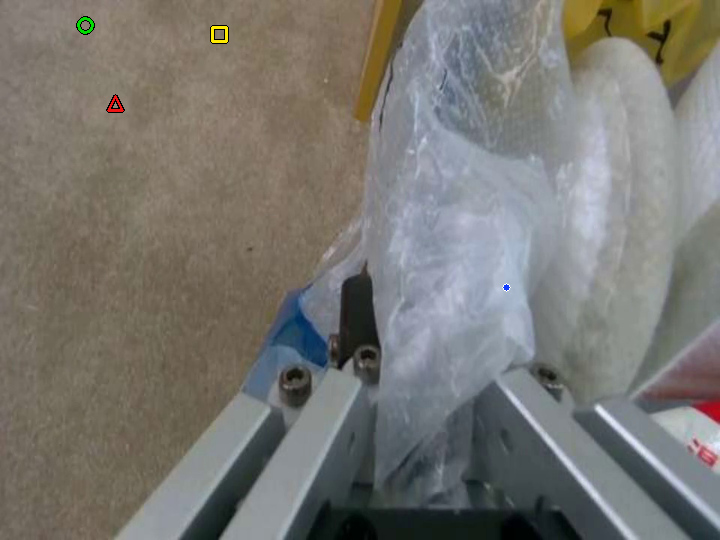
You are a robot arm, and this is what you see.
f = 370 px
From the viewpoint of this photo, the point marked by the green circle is 53.7 cm away.
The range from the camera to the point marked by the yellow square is 60.5 cm.
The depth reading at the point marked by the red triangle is 49.4 cm.
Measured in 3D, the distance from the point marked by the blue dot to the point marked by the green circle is 68.3 cm.
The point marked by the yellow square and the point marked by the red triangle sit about 19.4 cm from each other.
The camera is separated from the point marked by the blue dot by 9.2 cm.
